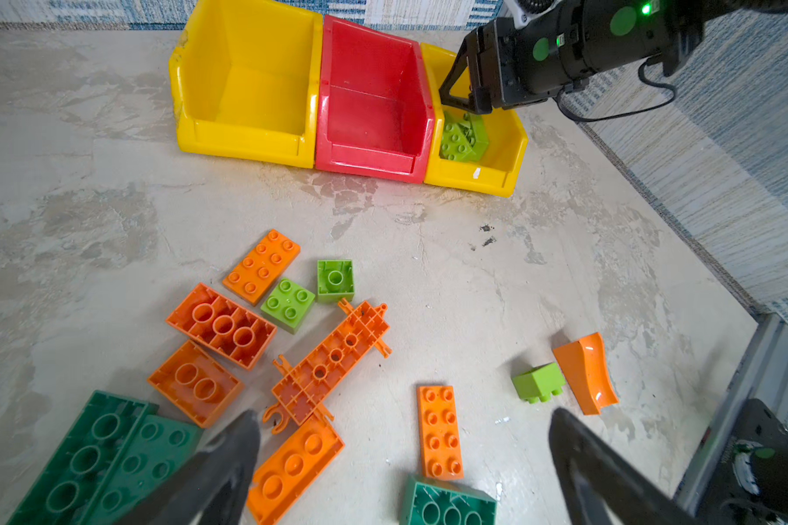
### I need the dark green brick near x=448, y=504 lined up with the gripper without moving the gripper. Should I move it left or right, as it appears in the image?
left

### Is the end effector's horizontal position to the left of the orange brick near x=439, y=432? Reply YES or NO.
YES

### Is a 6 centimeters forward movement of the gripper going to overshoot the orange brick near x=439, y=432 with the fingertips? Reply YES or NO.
NO

